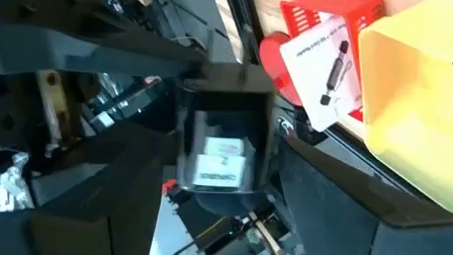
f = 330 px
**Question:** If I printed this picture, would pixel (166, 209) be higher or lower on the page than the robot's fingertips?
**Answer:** lower

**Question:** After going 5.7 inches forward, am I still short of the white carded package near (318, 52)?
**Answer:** yes

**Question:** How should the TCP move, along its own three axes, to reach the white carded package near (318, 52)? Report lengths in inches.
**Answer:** right: 5.0 inches, down: 0.9 inches and forward: 10.2 inches

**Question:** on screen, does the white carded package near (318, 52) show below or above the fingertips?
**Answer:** above

